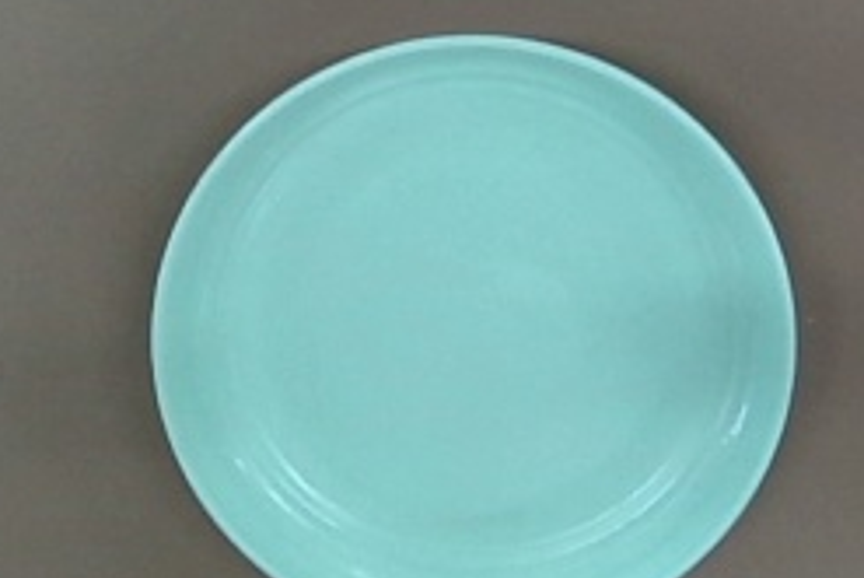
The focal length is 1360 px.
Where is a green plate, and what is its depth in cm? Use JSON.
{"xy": [477, 292], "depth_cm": 43.8}
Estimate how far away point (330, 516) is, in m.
0.449
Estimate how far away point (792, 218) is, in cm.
43.6
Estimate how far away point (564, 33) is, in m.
0.424
